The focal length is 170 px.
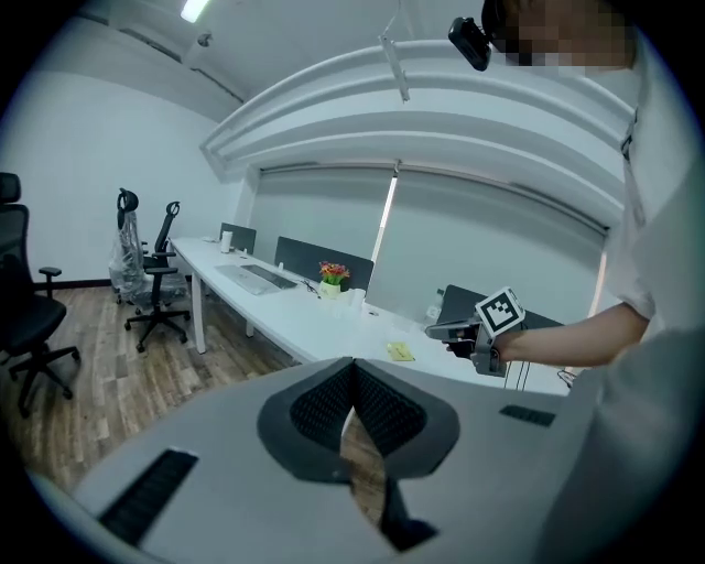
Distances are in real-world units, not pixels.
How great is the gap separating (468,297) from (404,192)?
2.818ft

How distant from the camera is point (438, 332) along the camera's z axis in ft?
1.046

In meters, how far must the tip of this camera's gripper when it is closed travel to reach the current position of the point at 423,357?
0.530

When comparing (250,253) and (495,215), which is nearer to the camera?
(495,215)

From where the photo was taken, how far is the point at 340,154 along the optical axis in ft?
4.042

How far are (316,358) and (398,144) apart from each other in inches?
51.41

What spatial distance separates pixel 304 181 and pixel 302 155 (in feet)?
0.835

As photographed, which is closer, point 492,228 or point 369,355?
point 369,355

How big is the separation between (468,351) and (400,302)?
874 mm

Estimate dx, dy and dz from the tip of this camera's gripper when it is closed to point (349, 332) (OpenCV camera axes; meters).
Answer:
(-0.020, 0.147, 0.484)

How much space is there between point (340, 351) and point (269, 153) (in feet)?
7.037

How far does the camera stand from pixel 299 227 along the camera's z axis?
1.563 meters

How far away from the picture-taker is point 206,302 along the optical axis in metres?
1.717

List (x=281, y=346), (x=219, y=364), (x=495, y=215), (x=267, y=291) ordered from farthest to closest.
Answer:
(x=219, y=364), (x=495, y=215), (x=267, y=291), (x=281, y=346)

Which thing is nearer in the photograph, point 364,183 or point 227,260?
point 227,260

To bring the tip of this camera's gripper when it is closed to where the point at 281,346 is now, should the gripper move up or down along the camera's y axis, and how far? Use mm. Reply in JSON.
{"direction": "down", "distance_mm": 162}

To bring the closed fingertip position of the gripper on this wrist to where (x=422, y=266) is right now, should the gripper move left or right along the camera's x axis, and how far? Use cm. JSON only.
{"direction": "right", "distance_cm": 46.9}

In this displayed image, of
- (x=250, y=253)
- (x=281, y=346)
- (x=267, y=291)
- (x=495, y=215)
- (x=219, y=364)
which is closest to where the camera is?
(x=281, y=346)

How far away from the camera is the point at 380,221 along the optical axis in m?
1.221

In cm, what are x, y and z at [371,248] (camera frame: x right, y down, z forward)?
(14.3, -22.5, 126.1)

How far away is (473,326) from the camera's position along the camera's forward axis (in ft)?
0.876

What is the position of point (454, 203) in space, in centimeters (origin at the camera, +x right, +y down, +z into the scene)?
(69.1, -50.9, 98.4)

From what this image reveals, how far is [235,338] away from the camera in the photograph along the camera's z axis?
1338mm

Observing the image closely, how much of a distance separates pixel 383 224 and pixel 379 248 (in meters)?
0.187

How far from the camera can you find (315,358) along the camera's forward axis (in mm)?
412

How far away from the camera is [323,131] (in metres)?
1.167

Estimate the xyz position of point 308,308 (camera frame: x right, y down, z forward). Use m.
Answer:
(-0.191, 0.136, 0.700)
